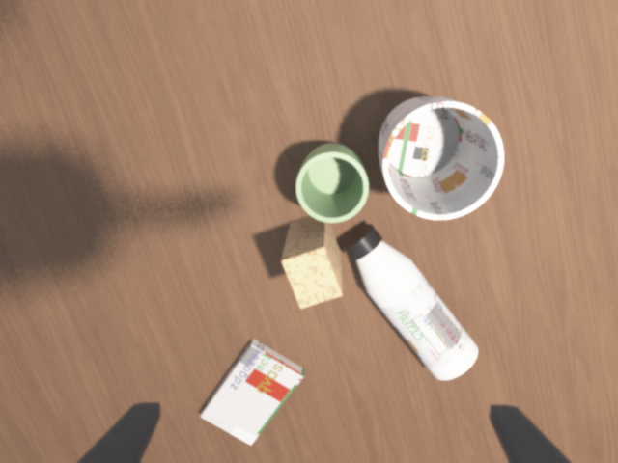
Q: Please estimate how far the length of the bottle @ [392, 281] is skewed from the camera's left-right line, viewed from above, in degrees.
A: 52
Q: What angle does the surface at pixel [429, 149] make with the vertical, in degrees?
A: 90
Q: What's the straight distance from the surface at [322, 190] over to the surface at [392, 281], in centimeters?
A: 9.2
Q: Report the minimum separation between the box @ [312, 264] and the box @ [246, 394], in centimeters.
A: 8.8
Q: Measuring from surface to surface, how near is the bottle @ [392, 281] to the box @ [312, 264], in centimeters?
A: 0.5
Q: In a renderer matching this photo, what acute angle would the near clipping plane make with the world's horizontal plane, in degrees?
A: 18
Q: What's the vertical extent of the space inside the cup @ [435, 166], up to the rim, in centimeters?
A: 9.3
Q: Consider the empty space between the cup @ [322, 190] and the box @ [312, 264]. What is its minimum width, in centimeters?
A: 1.0
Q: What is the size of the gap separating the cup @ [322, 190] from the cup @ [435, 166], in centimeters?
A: 1.1
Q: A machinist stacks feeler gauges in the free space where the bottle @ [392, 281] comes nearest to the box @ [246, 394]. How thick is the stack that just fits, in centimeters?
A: 9.6
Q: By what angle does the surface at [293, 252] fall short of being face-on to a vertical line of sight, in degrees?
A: 89
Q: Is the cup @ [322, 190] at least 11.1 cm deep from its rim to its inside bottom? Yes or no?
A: no
